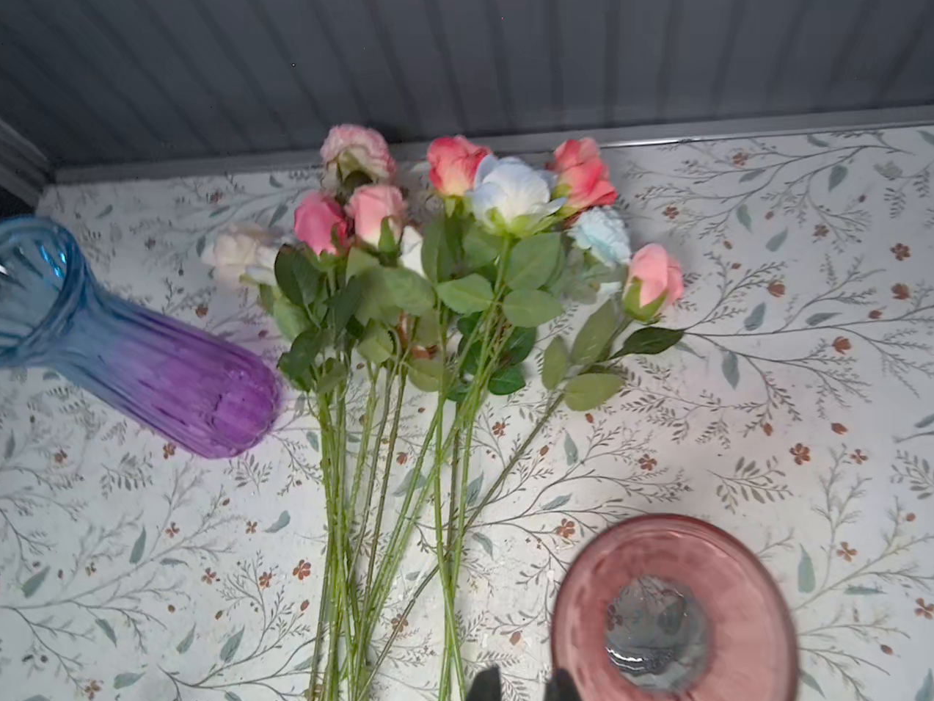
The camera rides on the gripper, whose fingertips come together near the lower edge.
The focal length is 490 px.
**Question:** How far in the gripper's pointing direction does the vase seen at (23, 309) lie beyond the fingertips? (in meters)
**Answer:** 0.278m.

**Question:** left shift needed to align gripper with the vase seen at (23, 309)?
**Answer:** Yes

